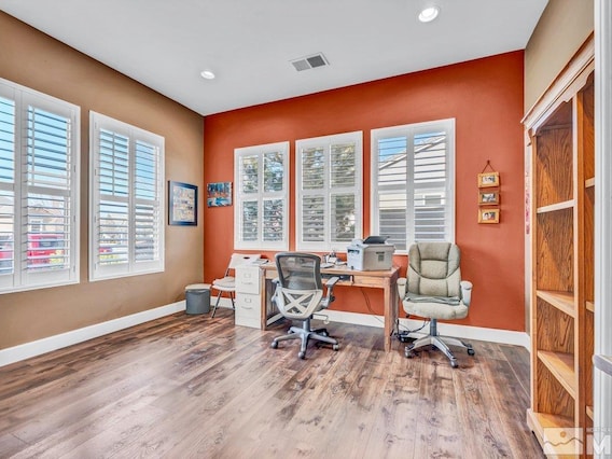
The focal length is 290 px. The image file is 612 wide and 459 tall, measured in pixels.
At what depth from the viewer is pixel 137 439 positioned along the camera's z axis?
5.53 feet

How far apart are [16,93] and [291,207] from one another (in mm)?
2946

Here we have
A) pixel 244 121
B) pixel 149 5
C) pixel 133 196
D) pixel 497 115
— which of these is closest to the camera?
pixel 149 5

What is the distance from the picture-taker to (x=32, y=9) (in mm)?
2538

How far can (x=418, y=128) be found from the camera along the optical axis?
343 centimetres

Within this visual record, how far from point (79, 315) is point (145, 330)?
68 centimetres

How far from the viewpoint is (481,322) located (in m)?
3.16

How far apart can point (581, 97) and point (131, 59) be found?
3.92 meters

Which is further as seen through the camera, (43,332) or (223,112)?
(223,112)

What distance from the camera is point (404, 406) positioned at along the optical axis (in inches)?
77.7

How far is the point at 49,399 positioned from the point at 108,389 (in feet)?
1.14

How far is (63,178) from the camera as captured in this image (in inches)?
117

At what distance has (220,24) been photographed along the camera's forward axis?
2690 mm

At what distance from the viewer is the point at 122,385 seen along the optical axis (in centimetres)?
226

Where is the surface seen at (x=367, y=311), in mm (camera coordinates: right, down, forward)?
(786, 1038, 3664)

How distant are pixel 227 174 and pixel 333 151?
1763mm

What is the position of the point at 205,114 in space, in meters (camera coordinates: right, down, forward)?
(-1.62, -1.85, 4.74)

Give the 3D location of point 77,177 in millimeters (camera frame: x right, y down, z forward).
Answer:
(-2376, -544, 3072)

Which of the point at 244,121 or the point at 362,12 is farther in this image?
the point at 244,121

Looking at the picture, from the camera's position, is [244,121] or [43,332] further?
[244,121]

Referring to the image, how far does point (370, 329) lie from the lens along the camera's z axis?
3.54m

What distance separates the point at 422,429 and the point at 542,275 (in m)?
1.15

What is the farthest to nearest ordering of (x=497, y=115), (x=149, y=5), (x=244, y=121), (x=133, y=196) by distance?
(x=244, y=121)
(x=133, y=196)
(x=497, y=115)
(x=149, y=5)
